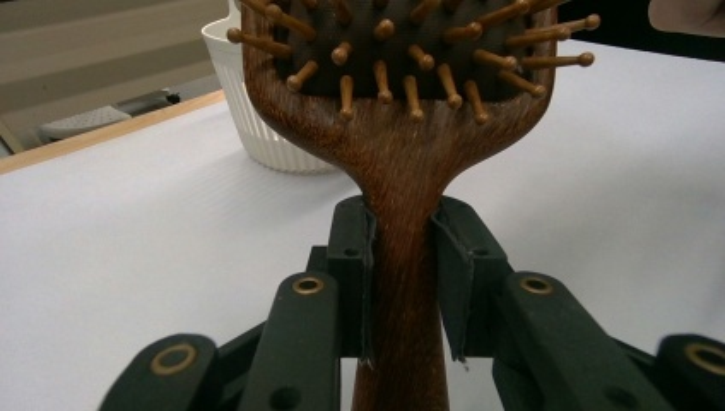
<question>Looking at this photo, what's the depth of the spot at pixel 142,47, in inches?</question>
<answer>Somewhere near 47.9 inches.</answer>
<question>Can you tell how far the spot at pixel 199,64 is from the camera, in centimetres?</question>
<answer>It's roughly 135.9 centimetres from the lens.</answer>
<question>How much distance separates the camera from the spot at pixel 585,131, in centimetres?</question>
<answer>Looks like 31.6 centimetres.</answer>
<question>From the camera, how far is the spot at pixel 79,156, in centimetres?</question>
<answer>Depth: 34.3 centimetres.</answer>
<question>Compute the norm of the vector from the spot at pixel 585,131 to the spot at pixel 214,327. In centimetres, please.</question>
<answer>32.1 centimetres</answer>
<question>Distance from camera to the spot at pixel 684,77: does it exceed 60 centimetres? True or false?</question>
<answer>false</answer>
